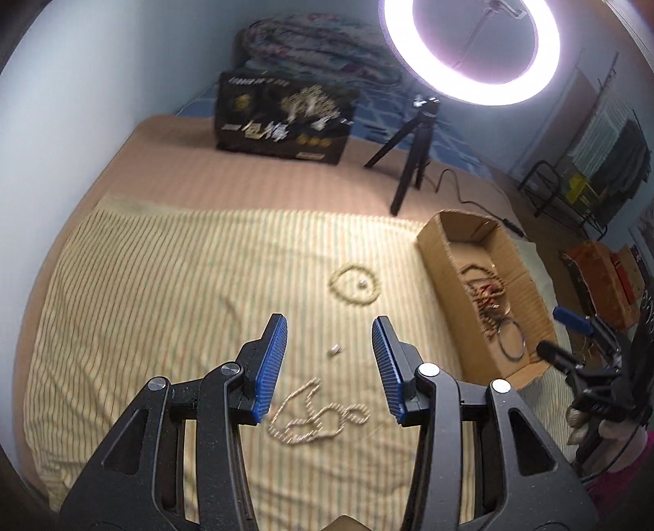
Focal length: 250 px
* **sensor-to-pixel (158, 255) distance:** 0.251 m
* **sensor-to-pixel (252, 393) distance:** 0.070 m
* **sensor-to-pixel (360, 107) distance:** 0.732 m
